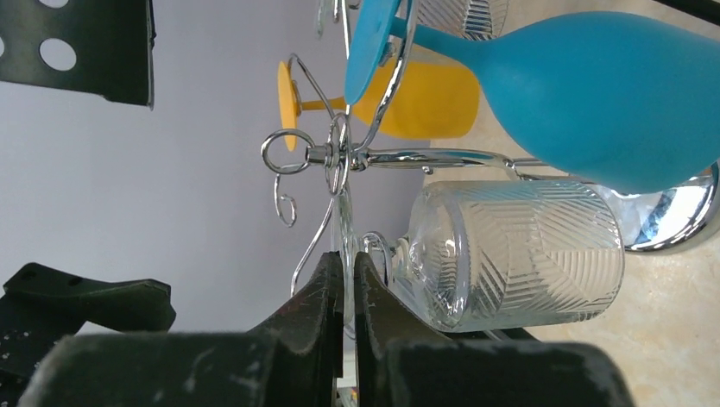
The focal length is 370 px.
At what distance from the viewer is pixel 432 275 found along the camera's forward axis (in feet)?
0.492

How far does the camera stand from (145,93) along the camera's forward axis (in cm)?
29.3

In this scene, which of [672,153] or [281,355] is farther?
[672,153]

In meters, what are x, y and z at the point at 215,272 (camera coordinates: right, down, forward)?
(-0.281, 0.133, 0.722)

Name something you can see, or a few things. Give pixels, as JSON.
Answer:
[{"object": "yellow glass", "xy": [426, 103]}]

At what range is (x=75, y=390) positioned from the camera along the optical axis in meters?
0.030

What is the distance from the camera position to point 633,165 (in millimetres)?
167

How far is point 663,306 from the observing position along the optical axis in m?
0.348

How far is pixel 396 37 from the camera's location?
14.2cm

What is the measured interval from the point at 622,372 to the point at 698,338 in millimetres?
85

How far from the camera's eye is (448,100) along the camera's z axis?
33.0cm

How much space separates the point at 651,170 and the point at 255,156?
616mm

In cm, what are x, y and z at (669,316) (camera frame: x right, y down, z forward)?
(28.8, 10.6, 34.3)

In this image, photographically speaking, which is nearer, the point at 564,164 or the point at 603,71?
the point at 603,71

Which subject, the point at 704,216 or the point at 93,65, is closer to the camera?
the point at 93,65

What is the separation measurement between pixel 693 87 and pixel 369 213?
66.3cm

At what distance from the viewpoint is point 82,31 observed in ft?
0.886

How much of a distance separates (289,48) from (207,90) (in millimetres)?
159
